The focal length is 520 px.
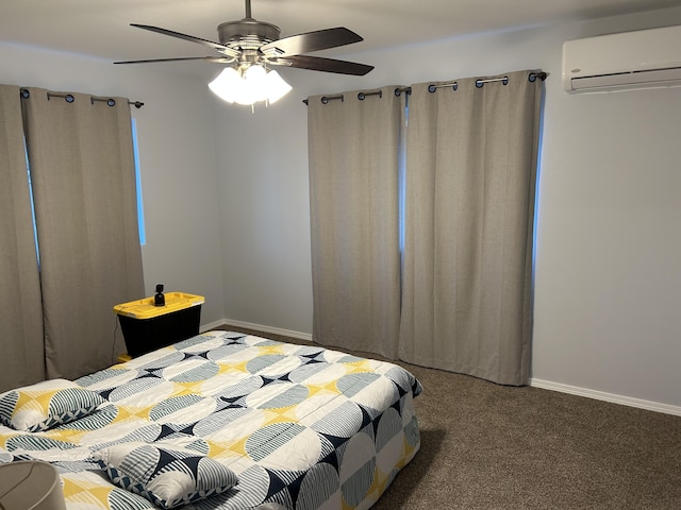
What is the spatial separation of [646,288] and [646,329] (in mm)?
274

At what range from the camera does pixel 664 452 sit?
112 inches

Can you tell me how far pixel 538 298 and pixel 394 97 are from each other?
1832 mm

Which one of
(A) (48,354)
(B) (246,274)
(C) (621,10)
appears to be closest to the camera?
(C) (621,10)

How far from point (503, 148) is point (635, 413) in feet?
6.32

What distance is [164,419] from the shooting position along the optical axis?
7.41 feet

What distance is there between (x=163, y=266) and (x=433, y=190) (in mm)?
2518

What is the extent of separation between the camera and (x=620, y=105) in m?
3.22

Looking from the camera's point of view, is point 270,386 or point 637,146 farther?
point 637,146

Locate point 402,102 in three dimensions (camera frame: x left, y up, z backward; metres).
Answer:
(-0.48, 1.17, -3.96)

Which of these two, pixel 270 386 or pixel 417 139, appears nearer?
pixel 270 386

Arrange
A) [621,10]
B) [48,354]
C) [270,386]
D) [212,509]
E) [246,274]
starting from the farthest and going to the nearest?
[246,274] → [48,354] → [621,10] → [270,386] → [212,509]

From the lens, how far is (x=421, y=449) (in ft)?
9.53

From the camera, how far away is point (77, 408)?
2.27 m

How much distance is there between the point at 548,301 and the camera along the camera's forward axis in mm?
3623

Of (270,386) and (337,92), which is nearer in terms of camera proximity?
(270,386)

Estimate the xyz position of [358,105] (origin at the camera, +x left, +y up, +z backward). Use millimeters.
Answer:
(-140, 1193, -4121)

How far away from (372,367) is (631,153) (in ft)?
6.89

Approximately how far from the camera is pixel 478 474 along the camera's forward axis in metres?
2.68

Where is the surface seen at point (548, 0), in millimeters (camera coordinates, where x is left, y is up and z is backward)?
(-1153, 1413, -2863)

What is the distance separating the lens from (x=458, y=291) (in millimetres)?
3873

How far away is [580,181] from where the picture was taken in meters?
3.40

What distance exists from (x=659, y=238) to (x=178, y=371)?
9.76 ft
